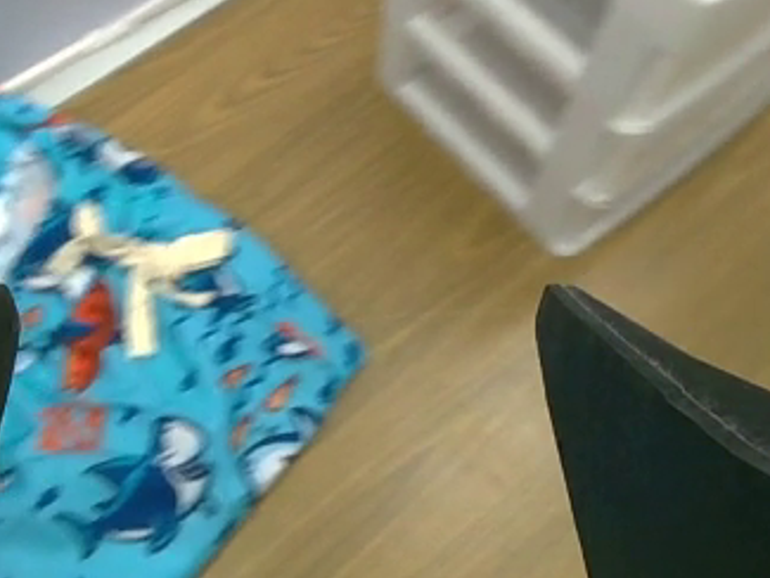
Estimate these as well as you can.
the blue shark cloth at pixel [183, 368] camera range (metres): 0.469
required lateral move for the blue shark cloth: left
